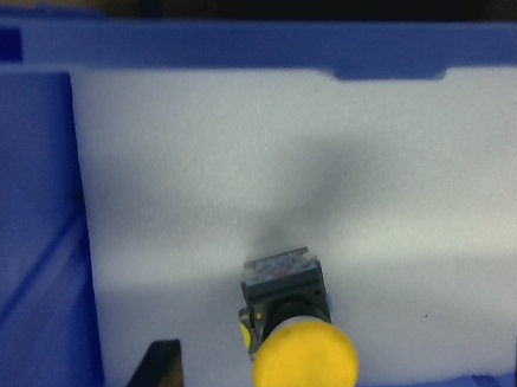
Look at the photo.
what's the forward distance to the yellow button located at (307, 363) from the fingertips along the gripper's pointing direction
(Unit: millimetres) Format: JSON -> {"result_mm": 34}
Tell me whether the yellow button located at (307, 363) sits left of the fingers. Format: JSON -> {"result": true}
